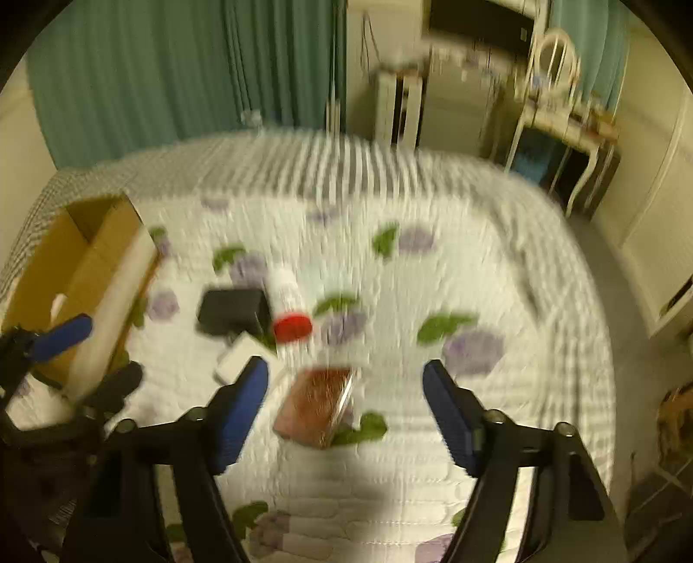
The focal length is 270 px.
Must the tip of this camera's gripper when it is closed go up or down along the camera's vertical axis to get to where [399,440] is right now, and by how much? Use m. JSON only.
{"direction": "down", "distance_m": 0.062}

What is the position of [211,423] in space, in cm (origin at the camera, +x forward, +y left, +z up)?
(6.8, 4.2, -4.2)

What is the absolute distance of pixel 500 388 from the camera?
151 millimetres

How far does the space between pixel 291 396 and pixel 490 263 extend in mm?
228

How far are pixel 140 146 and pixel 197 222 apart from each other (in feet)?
4.219

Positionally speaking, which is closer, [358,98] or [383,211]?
[383,211]

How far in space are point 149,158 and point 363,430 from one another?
679mm

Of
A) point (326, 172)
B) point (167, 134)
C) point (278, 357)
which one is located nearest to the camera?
point (278, 357)

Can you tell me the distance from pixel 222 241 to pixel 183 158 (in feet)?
0.892

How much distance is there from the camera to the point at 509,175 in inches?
15.84

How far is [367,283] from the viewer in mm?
272

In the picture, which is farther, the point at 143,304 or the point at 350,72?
the point at 350,72

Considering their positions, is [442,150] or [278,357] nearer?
[278,357]

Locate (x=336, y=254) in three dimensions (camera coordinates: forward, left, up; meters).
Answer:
(0.298, 0.011, 0.040)

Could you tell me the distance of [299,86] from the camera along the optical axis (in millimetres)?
1597

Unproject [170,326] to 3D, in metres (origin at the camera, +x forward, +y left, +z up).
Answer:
(0.246, 0.192, -0.039)

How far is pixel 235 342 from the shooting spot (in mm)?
249

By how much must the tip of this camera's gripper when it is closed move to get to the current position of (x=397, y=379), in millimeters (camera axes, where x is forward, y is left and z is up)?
(55, -36, -28)

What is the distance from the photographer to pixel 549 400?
0.163m

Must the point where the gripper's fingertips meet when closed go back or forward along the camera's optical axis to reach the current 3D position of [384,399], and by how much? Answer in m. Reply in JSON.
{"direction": "forward", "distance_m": 0.048}

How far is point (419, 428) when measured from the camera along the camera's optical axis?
156mm

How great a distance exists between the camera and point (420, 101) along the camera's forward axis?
49.51 inches

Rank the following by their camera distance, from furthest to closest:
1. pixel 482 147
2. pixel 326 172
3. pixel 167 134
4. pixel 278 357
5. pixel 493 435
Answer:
pixel 482 147 > pixel 167 134 > pixel 326 172 > pixel 278 357 > pixel 493 435

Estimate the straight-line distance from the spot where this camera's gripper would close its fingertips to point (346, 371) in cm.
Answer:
7.1

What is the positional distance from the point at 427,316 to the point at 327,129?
214.7 centimetres

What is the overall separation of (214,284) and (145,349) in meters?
0.114

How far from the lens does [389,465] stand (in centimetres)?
14.0
